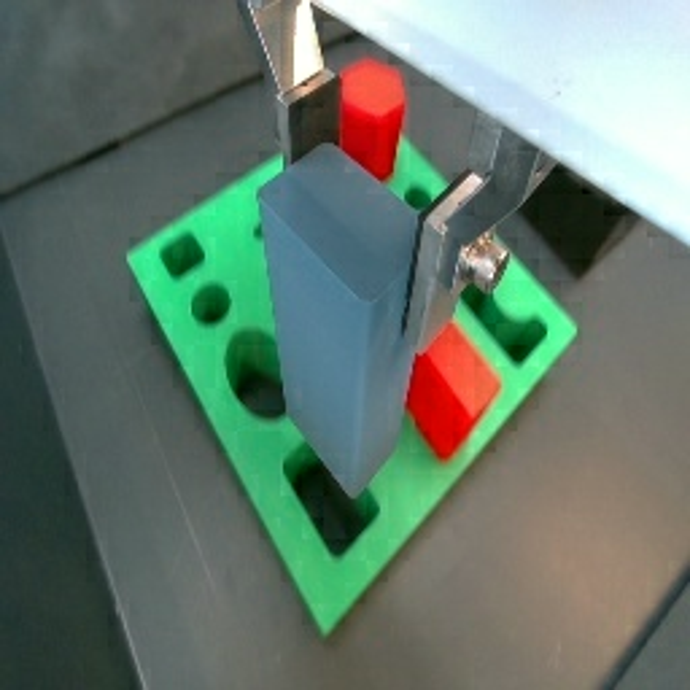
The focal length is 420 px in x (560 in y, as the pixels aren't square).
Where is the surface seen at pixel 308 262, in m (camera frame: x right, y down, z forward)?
(-0.008, -0.019, 0.127)

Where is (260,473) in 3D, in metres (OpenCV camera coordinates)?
(-0.044, 0.054, 0.243)

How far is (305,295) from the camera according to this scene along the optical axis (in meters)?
0.137

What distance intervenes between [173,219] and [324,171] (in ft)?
0.917

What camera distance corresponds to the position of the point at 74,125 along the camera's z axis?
0.385 meters

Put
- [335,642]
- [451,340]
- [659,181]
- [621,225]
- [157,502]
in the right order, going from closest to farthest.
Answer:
1. [659,181]
2. [451,340]
3. [335,642]
4. [157,502]
5. [621,225]

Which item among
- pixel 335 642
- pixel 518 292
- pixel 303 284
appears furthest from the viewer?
pixel 518 292

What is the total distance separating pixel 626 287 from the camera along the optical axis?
37.8cm

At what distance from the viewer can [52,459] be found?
0.273m

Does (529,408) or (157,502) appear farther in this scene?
(529,408)

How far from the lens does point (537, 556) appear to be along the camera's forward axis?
28.2cm

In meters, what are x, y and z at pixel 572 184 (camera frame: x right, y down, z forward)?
(0.198, -0.103, 0.351)

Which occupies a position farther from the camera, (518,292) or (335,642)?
(518,292)

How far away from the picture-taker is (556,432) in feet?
1.045

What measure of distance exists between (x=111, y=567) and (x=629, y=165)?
0.301m

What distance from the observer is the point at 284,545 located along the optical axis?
22.9cm

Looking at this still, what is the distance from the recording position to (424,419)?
0.810ft

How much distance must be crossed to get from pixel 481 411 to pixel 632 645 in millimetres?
172

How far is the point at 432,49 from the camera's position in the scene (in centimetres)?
7.8

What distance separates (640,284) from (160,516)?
0.425 meters

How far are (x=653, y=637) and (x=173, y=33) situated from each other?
0.531 meters

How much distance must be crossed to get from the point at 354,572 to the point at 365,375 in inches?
4.87

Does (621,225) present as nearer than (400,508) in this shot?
No
